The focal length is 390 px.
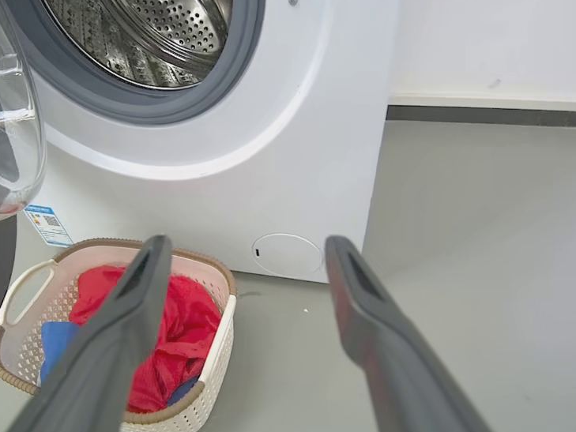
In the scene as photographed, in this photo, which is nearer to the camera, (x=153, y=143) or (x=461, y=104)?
(x=153, y=143)

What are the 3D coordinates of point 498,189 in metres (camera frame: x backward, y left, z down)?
(-0.875, -0.442, -0.056)

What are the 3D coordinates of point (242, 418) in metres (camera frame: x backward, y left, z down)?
(-0.532, 0.064, 0.282)

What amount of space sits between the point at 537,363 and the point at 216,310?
47.7 cm

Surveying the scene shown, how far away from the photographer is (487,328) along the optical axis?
25.22 inches

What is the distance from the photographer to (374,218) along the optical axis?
822 millimetres

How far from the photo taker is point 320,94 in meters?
0.427

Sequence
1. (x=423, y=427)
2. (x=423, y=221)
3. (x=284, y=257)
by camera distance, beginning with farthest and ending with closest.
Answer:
1. (x=423, y=221)
2. (x=284, y=257)
3. (x=423, y=427)

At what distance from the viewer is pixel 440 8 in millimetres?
891

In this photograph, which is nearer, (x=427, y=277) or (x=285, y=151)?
(x=285, y=151)

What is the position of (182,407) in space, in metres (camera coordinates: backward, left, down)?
(-0.396, 0.111, 0.202)

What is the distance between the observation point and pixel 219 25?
76.5 cm

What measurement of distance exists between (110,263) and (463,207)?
69.3 centimetres

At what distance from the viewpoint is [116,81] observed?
52.8 cm

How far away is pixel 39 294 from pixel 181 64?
1.761 feet

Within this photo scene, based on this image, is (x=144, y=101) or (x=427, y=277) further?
(x=427, y=277)

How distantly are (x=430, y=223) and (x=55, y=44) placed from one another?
0.717m

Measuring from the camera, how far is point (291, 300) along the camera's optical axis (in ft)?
2.200

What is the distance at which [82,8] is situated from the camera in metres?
0.677

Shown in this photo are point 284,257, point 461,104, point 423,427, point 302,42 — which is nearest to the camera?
point 423,427

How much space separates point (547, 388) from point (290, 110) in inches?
20.60

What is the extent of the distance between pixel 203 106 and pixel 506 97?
2.729 ft

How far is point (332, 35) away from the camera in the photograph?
15.12 inches
